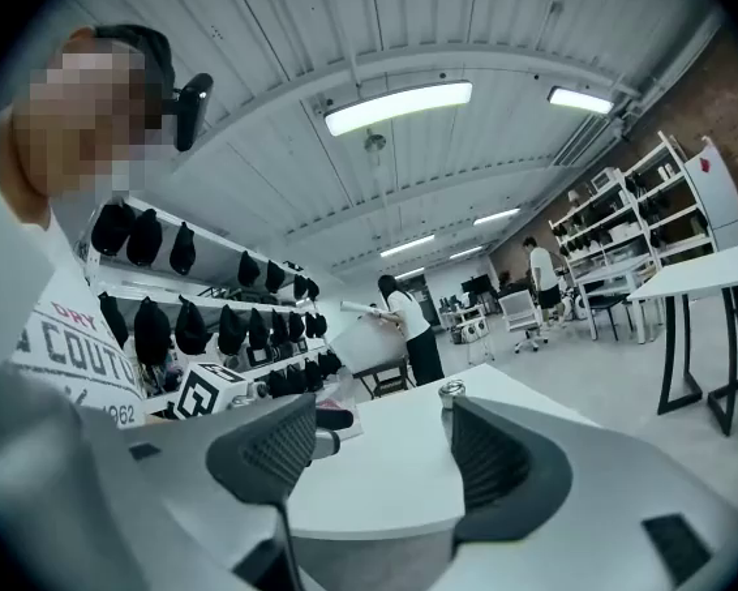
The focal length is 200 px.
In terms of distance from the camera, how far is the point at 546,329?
2.679 metres

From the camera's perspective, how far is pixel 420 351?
171.2cm

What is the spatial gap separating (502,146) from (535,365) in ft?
10.002

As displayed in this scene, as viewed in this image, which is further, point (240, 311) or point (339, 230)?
point (339, 230)

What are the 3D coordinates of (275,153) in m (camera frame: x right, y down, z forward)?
(-0.916, -1.371, 1.591)

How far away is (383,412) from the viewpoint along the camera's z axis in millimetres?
615

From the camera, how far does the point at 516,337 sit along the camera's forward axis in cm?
302.1

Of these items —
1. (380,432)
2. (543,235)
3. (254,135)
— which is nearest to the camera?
(380,432)

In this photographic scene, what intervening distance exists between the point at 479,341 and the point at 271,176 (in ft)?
15.366

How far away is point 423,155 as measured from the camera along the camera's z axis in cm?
214.7

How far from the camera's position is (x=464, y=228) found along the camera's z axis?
14.179 feet

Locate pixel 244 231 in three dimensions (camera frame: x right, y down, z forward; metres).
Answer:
(-1.767, -0.905, 2.496)

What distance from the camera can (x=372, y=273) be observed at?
497.1 centimetres

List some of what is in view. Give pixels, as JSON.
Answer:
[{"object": "bottle", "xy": [450, 395]}]

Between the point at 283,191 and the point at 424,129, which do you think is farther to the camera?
the point at 283,191

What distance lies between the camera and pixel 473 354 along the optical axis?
320.8 centimetres

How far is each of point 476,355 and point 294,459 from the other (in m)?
3.698

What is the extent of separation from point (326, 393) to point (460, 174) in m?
3.477
